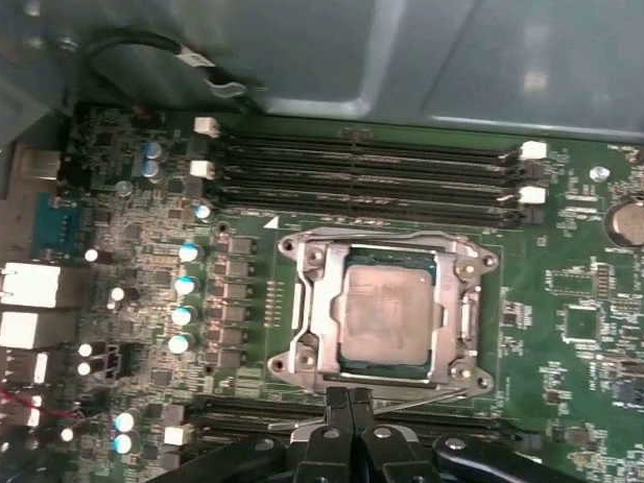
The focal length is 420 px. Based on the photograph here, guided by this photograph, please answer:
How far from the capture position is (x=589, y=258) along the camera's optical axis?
19.4cm

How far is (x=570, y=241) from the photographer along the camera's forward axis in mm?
195

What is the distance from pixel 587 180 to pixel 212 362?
0.198 metres

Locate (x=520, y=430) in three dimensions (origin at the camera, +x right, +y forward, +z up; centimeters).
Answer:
(8.5, 17.5, -8.1)

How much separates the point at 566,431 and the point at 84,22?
25.6 centimetres

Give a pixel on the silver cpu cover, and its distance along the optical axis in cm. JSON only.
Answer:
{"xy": [318, 305], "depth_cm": 18.6}

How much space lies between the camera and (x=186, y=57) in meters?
0.160

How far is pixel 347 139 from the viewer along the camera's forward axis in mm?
199

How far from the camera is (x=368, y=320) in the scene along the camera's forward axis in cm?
18.3

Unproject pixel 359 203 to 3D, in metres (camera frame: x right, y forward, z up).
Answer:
(0.018, 0.196, 0.018)

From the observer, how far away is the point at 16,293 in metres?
0.164

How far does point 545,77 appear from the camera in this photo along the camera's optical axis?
155 millimetres

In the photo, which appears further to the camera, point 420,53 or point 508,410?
point 508,410

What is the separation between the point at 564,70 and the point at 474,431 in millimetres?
150

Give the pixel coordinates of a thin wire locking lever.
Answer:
(415, 403)

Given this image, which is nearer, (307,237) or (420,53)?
(420,53)

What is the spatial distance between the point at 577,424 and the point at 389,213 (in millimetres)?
129

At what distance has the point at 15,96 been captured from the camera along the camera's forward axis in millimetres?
140
